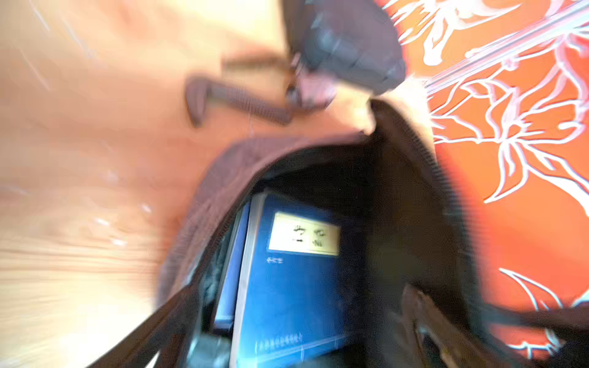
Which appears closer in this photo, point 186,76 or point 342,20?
point 186,76

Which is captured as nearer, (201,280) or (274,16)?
(201,280)

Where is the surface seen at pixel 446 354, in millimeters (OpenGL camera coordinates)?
(49, -55, -68)

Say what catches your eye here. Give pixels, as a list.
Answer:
- blue book (287, 287)

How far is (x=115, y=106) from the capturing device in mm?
174

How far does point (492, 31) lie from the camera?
49.8 centimetres

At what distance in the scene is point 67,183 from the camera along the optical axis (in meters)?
0.149

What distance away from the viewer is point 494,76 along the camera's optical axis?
56.0 cm

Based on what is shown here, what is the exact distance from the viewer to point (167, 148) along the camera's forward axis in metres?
0.191

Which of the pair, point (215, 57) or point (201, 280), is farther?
point (215, 57)

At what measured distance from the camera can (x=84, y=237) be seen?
149 millimetres

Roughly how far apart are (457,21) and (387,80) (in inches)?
10.83

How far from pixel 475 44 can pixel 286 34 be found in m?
0.543

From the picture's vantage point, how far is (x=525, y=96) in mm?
512

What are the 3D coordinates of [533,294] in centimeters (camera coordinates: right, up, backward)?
(55.9, -26.2, -49.1)

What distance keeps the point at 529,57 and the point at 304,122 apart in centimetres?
63.2

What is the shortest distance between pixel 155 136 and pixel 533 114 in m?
0.774

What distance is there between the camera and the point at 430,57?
0.563 m
